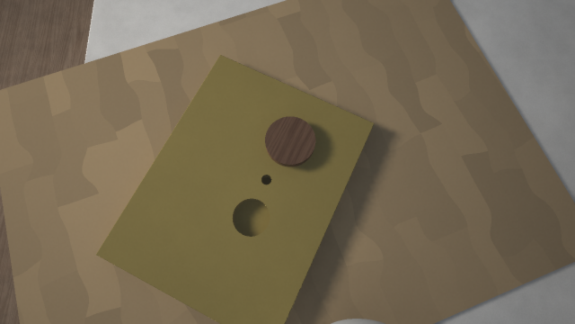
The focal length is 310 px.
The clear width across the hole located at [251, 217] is 29 millimetres.
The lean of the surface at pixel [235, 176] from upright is 90°.
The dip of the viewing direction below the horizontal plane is 75°.
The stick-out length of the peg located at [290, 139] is 8 millimetres.
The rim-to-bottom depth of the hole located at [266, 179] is 11 millimetres.
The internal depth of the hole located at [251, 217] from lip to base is 9 millimetres.
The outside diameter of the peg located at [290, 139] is 41 millimetres.
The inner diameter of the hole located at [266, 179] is 8 millimetres.
